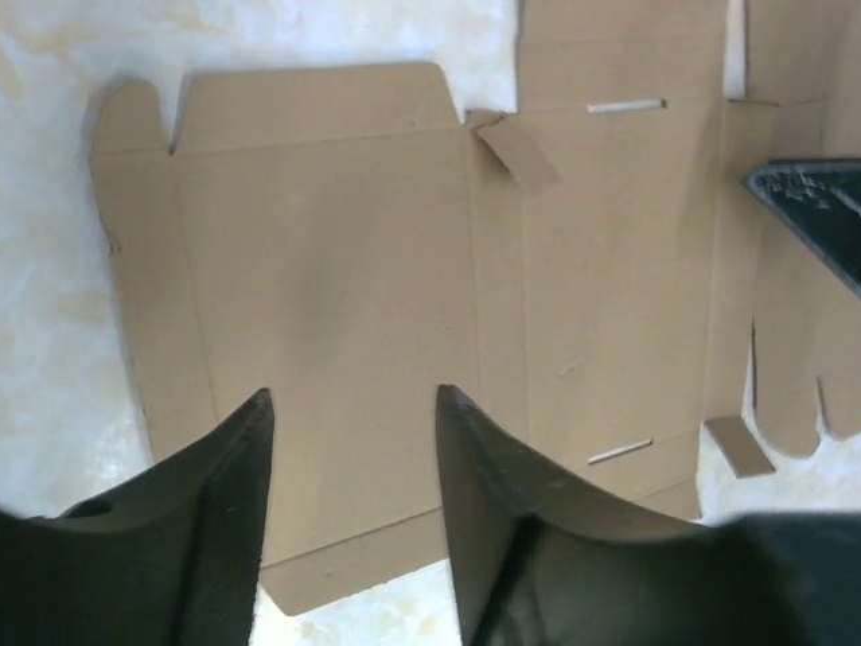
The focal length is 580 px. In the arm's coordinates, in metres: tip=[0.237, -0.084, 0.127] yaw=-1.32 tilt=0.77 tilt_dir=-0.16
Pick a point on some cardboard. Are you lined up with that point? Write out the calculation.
Cardboard: at (837, 346)
Where the gripper would land if lowered straight down: (262, 323)
Gap right in the picture ≈ 0.402 m
Gap up in the picture ≈ -0.039 m
Picture right, in the arm's axes = (cos(yaw), sin(yaw)) = (cos(-1.32), sin(-1.32)) = (0.248, -0.969)
Picture up, in the arm's axes = (-sin(yaw), cos(yaw)) = (0.969, 0.248)
Move = gap right × picture right + gap up × picture up = 0.402 × (0.248, -0.969) + (-0.039) × (0.969, 0.248) = (0.062, -0.399) m
Target = tip + move = (0.237, -0.084) + (0.062, -0.399) = (0.299, -0.483) m
Length of the move = √(0.062² + (-0.399)²) = 0.404 m
Lined up (within 0.02 m)? 0.404 ≥ 0.02, so no
